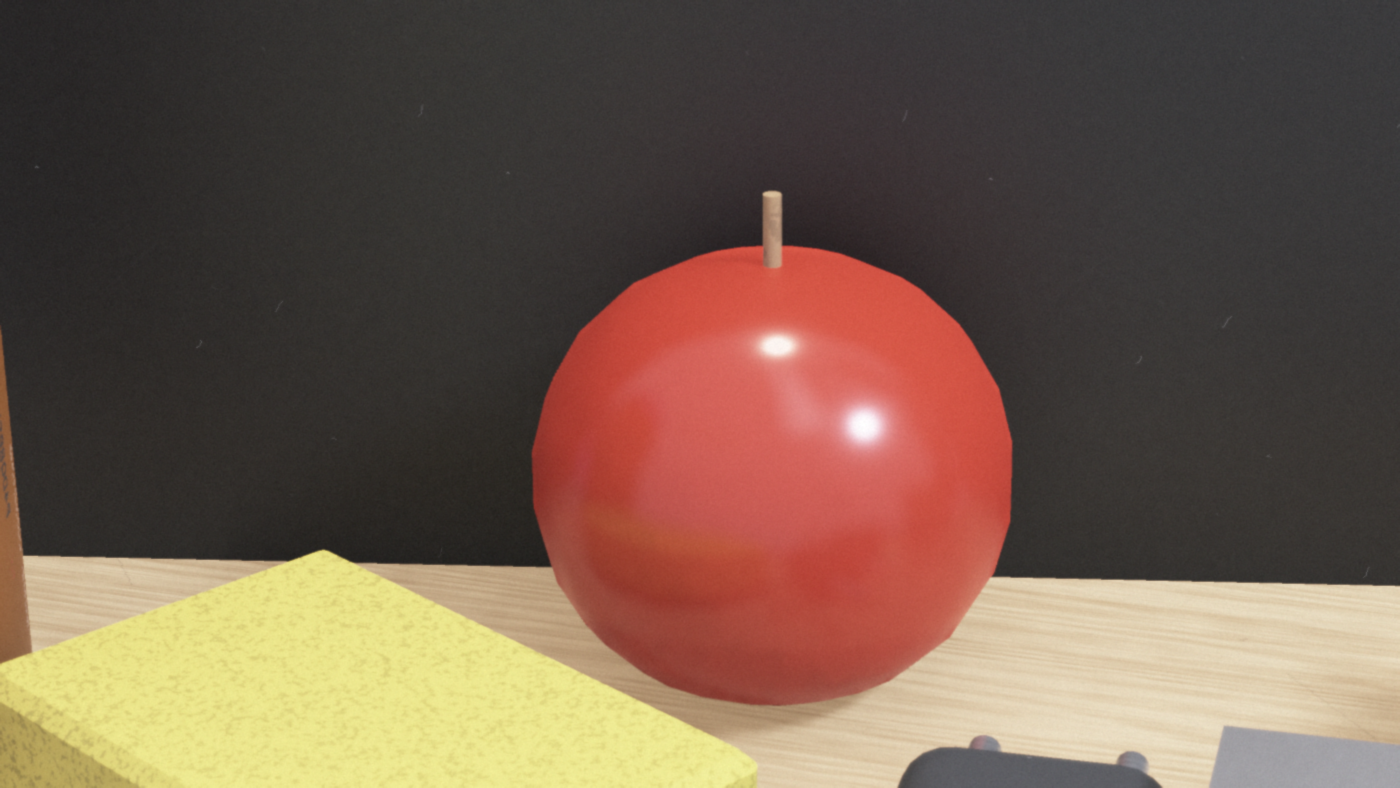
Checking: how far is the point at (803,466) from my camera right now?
393 mm.
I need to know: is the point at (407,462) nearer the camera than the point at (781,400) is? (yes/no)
No.
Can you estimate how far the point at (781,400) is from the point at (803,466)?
9 mm.
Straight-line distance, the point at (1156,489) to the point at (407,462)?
115 mm.
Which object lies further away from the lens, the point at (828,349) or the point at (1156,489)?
The point at (1156,489).
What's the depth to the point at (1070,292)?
450 mm.
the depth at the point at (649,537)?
398 mm.
